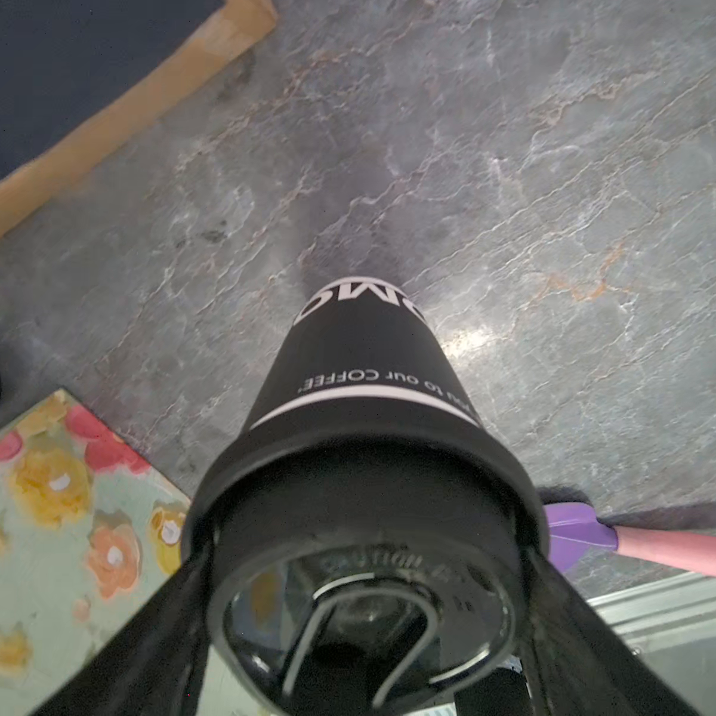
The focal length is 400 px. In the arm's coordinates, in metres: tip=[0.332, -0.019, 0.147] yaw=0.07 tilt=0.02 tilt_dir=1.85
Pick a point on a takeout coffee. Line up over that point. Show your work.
Takeout coffee: at (361, 383)
Spot straight below the gripper: (360, 329)
Gap right in the image ~ 0.000 m
Gap up in the image ~ 0.038 m, ignoring height (the point only appears below the landing spot because of the viewpoint)
Image right, in the arm's axes = (cos(yaw), sin(yaw)) = (cos(0.07), sin(0.07)) = (0.998, 0.070)
Image up, in the arm's axes = (-sin(yaw), cos(yaw)) = (-0.070, 0.998)
Move = gap right * image right + gap up * image up = 0.000 * (0.998, 0.070) + 0.038 * (-0.070, 0.998) = (-0.003, 0.038) m
New position = tip + move = (0.332, -0.019) + (-0.003, 0.038) = (0.329, 0.019) m
Length of the move = sqrt((-0.003)**2 + 0.038**2) = 0.038 m
Lined up already (within 0.02 m)? 0.038 >= 0.02, so no
